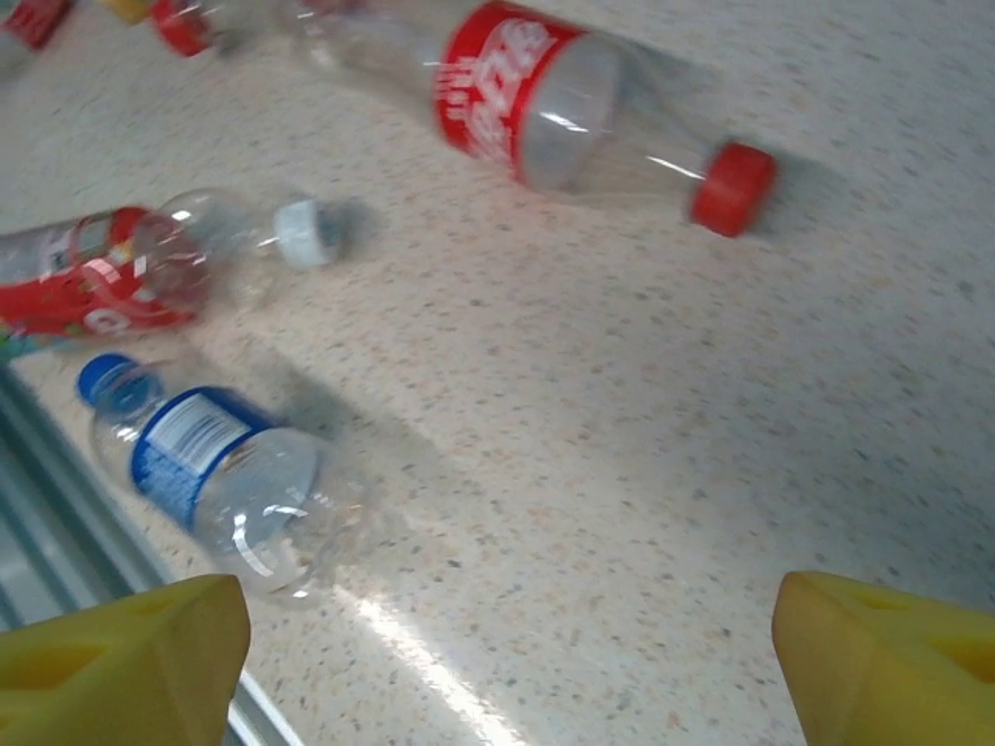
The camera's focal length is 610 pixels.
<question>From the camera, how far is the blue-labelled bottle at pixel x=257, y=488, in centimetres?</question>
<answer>Roughly 21.5 cm from the viewpoint.</answer>
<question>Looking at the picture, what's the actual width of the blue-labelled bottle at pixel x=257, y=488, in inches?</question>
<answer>It's about 2.0 in across.</answer>
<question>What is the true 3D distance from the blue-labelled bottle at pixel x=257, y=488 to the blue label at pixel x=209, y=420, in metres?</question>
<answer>Best guess: 0.039 m.</answer>
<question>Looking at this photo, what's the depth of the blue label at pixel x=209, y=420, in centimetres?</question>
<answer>Depth: 23.3 cm.</answer>
